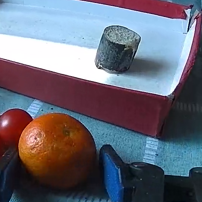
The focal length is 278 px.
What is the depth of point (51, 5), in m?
0.377
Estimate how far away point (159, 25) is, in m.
0.318
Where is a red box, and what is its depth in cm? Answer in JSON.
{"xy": [137, 106], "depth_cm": 17.3}
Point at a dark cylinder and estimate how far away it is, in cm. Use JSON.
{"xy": [117, 54], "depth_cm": 23.6}
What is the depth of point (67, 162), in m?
0.120
